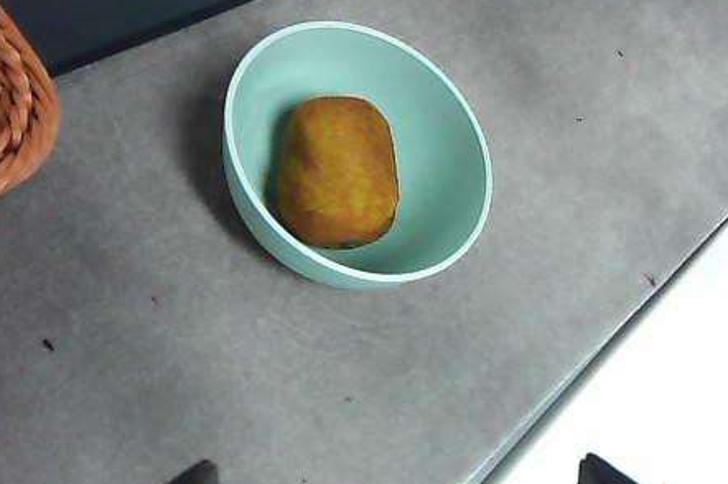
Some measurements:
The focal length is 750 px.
For a straight-on approach to the bowl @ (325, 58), shift the end effector 1.4 in to the left and 2.1 in up.
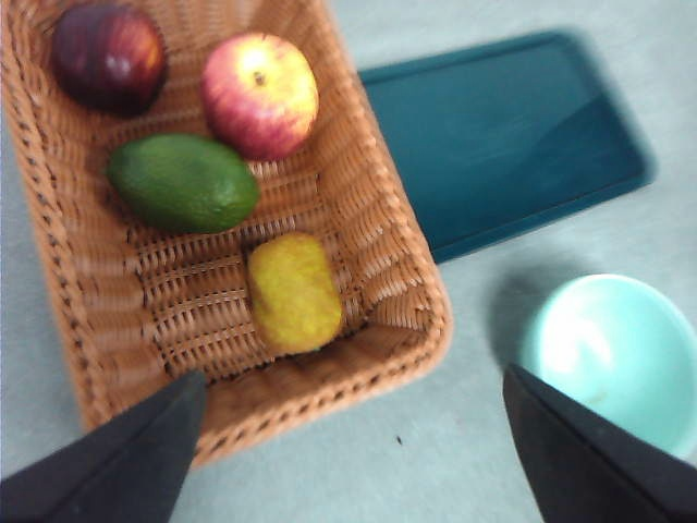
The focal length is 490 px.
For a straight-on approach to the green fruit, shift the end effector 3.7 in to the left and 0.7 in up.
